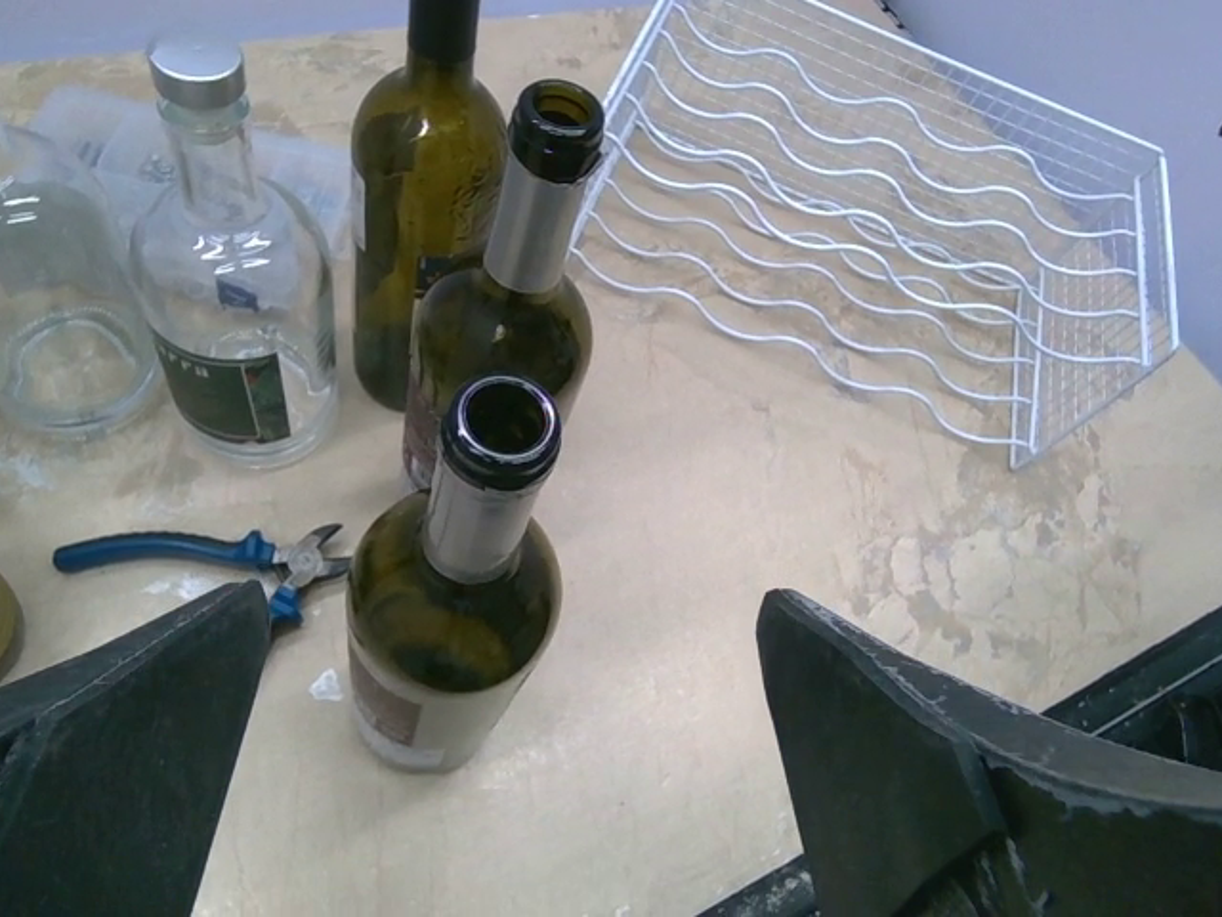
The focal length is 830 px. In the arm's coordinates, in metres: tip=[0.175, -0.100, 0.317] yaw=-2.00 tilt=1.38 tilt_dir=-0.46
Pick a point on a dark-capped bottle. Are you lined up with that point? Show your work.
Dark-capped bottle: at (455, 568)
Spot straight below the gripper: (418, 825)
Error right in the picture ≈ -0.005 m, after correcting for the viewing angle (in raw pixels, the point is right of the landing spot)
Error up in the picture ≈ 0.038 m
Picture right, in the arm's axes = (cos(yaw), sin(yaw)) = (cos(-2.00), sin(-2.00)) = (-0.416, -0.909)
Picture up, in the arm's axes = (-sin(yaw), cos(yaw)) = (0.909, -0.416)
Move = error right × picture right + error up × picture up = -0.005 × (-0.416, -0.909) + 0.038 × (0.909, -0.416) = (0.037, -0.011) m
Goal = tip + move = (0.175, -0.100) + (0.037, -0.011) = (0.212, -0.111) m
Length of the move = √(0.037² + (-0.011)²) = 0.039 m
Lined up (within 0.02 m)? 0.039 ≥ 0.02, so no
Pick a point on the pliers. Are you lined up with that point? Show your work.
Pliers: at (296, 562)
Spot straight below the gripper: (418, 825)
Error right in the picture ≈ -0.078 m
Error up in the picture ≈ 0.126 m
Picture right, in the arm's axes = (cos(yaw), sin(yaw)) = (cos(-2.00), sin(-2.00)) = (-0.416, -0.909)
Picture up, in the arm's axes = (-sin(yaw), cos(yaw)) = (0.909, -0.416)
Move = error right × picture right + error up × picture up = -0.078 × (-0.416, -0.909) + 0.126 × (0.909, -0.416) = (0.147, 0.018) m
Goal = tip + move = (0.175, -0.100) + (0.147, 0.018) = (0.322, -0.082) m
Length of the move = √(0.147² + 0.018²) = 0.148 m
Lined up (within 0.02 m)? 0.148 ≥ 0.02, so no
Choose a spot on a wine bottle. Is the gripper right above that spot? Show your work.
Wine bottle: at (499, 316)
Spot straight below the gripper: (418, 825)
Error right in the picture ≈ 0.005 m
Error up in the picture ≈ 0.148 m
Picture right, in the arm's axes = (cos(yaw), sin(yaw)) = (cos(-2.00), sin(-2.00)) = (-0.416, -0.909)
Picture up, in the arm's axes = (-sin(yaw), cos(yaw)) = (0.909, -0.416)
Move = error right × picture right + error up × picture up = 0.005 × (-0.416, -0.909) + 0.148 × (0.909, -0.416) = (0.132, -0.066) m
Goal = tip + move = (0.175, -0.100) + (0.132, -0.066) = (0.307, -0.166) m
Length of the move = √(0.132² + (-0.066)²) = 0.148 m
Lined up (within 0.02 m)? 0.148 ≥ 0.02, so no
